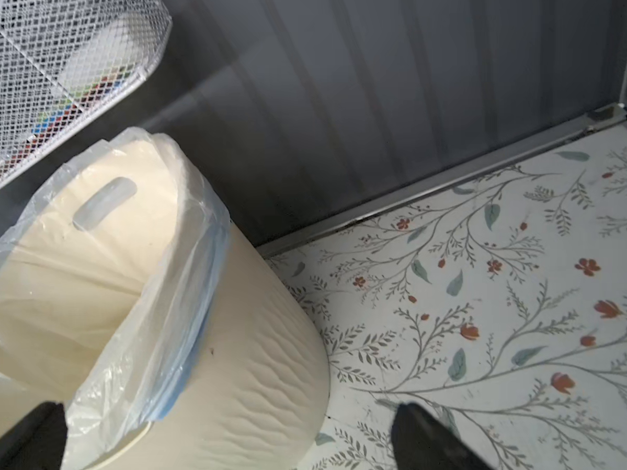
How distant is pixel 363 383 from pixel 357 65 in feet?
1.075

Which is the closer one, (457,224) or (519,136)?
(457,224)

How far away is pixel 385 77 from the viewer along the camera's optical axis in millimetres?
417

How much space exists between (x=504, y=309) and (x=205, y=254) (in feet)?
1.064

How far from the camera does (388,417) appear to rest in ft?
1.296

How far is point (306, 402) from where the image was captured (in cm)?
36.9

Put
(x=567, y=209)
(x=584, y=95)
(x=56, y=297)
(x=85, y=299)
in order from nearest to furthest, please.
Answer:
1. (x=56, y=297)
2. (x=85, y=299)
3. (x=567, y=209)
4. (x=584, y=95)

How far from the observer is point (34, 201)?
31.7cm

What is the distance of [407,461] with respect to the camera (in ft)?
0.321

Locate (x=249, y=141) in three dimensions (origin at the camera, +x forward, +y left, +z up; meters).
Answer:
(0.448, 0.085, 0.114)

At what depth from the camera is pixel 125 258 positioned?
1.297 feet

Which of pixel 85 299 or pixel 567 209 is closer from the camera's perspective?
pixel 85 299

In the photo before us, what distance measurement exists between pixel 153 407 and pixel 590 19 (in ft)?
1.681

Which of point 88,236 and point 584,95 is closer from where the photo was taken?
point 88,236

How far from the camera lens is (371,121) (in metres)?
0.458

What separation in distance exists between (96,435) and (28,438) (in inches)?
4.82

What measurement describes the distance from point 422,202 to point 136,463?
1.394 ft

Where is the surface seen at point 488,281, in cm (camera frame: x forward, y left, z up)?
(42.9, -17.6, -4.5)

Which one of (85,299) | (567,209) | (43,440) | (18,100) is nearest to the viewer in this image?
(43,440)

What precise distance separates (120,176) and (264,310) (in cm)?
20.6

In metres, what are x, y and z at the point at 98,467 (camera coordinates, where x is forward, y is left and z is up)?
(0.206, 0.138, -0.141)

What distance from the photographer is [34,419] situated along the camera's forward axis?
0.236ft

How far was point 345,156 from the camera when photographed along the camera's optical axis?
494 millimetres
